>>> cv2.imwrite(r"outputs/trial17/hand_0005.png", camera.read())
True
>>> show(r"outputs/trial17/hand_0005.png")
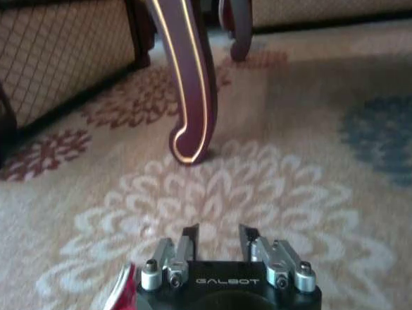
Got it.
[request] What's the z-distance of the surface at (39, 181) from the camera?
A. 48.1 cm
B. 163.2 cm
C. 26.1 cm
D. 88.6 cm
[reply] A
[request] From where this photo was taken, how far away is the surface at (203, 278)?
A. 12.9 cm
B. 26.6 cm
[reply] A
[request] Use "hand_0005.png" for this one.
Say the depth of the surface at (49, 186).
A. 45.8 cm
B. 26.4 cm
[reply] A
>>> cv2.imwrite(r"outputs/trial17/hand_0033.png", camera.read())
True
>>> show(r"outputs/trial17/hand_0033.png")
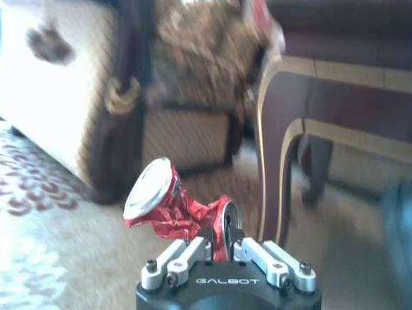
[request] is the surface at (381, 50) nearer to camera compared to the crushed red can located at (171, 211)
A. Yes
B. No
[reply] B
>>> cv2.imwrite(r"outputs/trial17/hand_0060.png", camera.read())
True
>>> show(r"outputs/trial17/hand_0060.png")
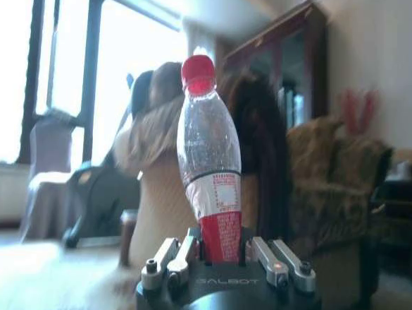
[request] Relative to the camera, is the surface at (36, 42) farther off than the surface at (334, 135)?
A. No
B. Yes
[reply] B
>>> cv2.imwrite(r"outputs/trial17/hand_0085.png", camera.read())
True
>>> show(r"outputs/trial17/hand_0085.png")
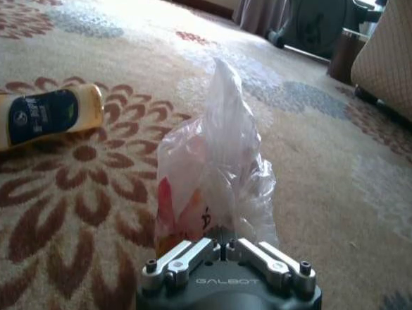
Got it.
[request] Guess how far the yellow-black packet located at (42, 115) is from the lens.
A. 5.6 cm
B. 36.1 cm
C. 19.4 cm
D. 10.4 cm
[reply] B
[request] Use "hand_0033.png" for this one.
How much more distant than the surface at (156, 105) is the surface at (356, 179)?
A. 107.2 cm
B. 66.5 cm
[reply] B
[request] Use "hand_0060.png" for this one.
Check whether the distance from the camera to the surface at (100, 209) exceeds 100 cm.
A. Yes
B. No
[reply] A
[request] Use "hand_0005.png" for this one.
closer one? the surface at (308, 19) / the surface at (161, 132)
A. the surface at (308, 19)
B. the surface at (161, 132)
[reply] B
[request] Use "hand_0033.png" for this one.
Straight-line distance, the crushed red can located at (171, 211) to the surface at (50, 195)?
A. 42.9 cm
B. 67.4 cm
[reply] B
